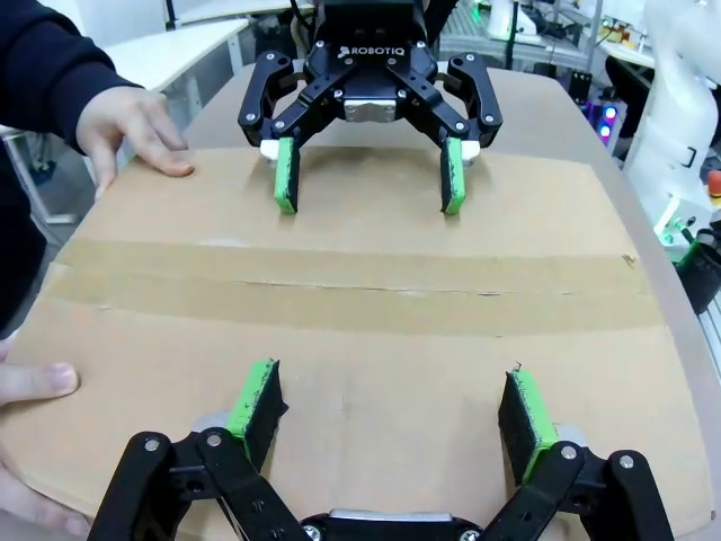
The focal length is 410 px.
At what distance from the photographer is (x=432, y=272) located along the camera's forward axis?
7.16 inches

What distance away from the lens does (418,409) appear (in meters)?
0.141

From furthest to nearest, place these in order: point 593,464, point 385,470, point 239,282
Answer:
point 239,282
point 385,470
point 593,464

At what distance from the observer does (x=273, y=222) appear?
0.199 metres

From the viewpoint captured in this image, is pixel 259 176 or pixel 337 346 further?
pixel 259 176

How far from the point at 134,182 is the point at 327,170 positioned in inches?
5.09

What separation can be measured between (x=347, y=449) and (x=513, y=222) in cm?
14.1

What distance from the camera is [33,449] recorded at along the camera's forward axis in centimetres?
11.6

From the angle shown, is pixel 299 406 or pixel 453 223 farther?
pixel 453 223

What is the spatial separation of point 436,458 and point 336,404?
4.0 cm

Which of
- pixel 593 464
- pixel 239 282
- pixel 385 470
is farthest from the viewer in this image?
pixel 239 282

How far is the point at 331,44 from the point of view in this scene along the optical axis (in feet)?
0.671

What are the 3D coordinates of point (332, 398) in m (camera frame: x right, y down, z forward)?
(-0.013, 0.039, 0.143)

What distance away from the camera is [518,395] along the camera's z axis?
118 millimetres

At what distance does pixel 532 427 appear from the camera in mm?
102

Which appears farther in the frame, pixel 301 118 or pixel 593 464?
pixel 301 118

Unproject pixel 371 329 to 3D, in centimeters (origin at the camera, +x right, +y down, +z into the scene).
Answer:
(0.1, 1.5, 16.3)

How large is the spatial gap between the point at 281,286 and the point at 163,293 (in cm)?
5.5

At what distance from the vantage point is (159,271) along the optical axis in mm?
177

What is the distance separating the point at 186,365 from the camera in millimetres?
147

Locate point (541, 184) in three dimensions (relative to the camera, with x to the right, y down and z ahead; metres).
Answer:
(0.103, -0.064, 0.224)

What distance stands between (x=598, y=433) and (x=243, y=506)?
0.396 feet
